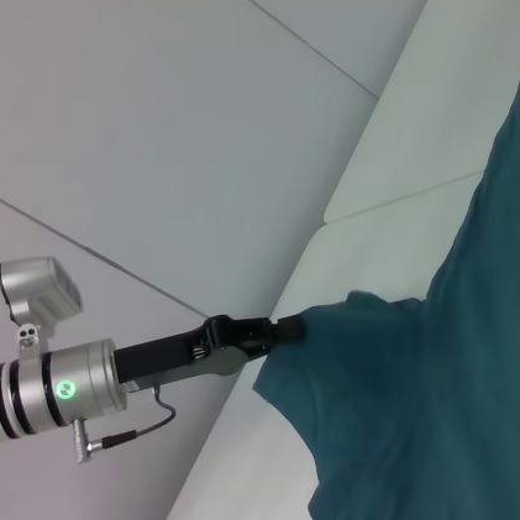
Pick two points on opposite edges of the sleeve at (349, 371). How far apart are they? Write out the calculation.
Real span ≈ 8.3 cm
Edge pixels: (307, 337), (390, 405)
Span in the image = √((390 − 307)² + (405 − 337)²) = 107 px
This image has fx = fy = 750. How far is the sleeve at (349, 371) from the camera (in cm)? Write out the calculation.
Distance = focal length × real span ÷ span in the image = 750 × 8.3 ÷ 107 = 58.2 cm
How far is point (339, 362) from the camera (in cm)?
57.9
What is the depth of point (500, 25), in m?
0.811
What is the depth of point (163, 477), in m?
0.916
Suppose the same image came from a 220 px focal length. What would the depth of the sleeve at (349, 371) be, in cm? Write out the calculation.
Distance = focal length × real span ÷ span in the image = 220 × 8.3 ÷ 107 = 17.1 cm
